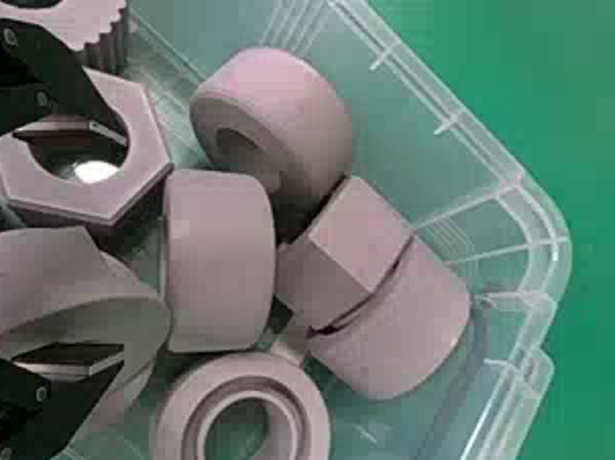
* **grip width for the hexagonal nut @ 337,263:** 0.049 metres
